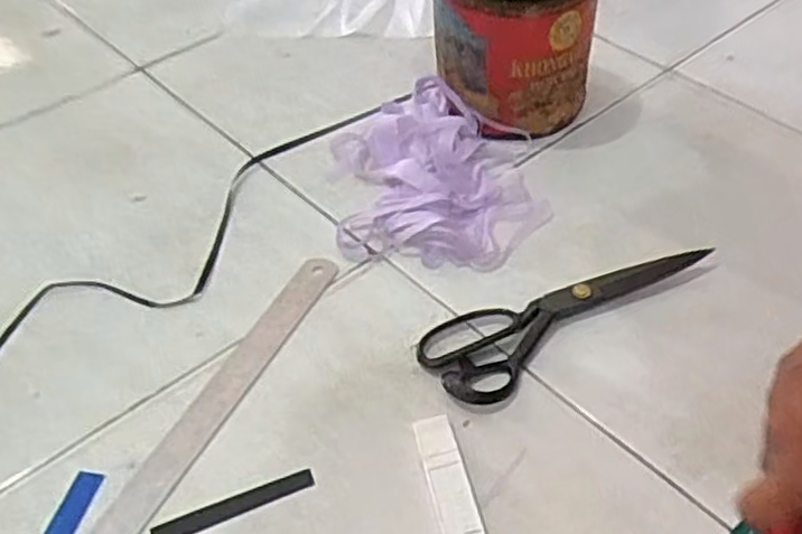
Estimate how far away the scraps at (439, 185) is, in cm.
69.5
